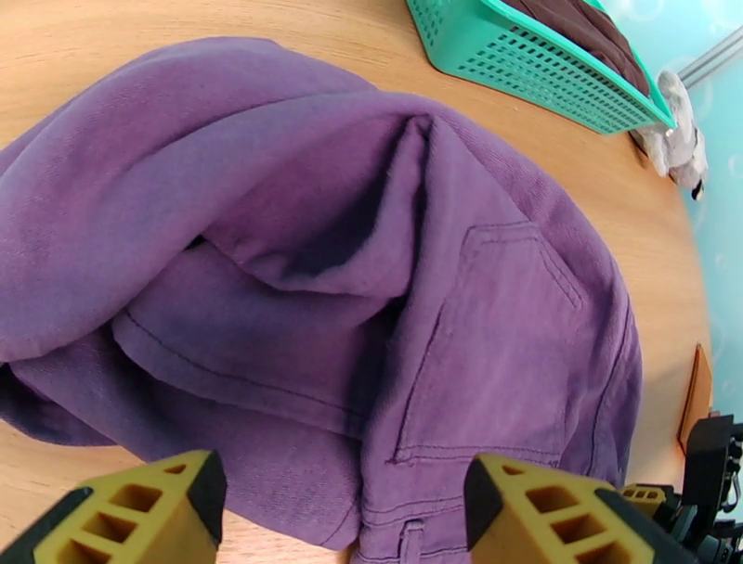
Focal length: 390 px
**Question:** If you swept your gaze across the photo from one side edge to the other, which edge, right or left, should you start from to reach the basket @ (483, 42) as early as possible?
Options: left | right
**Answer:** right

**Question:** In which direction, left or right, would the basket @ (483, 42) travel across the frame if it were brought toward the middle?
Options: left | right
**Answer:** left

